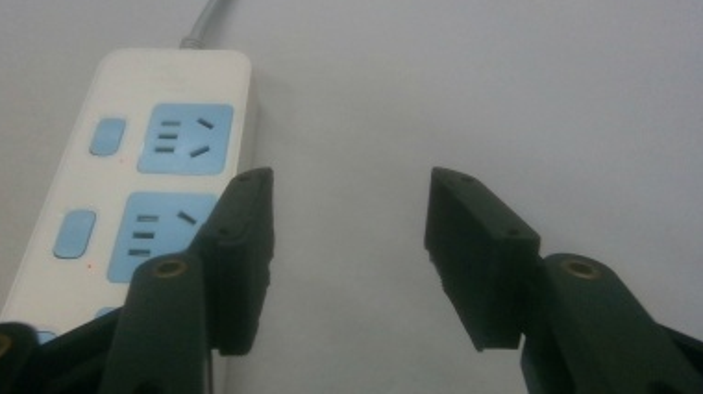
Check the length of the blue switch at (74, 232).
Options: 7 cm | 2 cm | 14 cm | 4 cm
2 cm
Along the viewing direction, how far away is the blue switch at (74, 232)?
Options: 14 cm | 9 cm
14 cm
